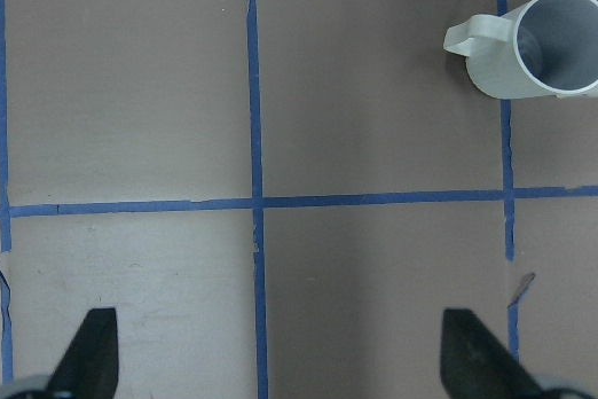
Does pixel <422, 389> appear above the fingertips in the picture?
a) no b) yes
a
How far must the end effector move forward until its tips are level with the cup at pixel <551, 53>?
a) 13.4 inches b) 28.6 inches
a
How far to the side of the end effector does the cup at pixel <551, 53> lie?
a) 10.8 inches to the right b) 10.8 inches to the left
a
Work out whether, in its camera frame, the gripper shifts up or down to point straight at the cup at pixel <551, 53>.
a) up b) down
a
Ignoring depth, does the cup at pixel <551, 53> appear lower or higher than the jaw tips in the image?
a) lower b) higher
b
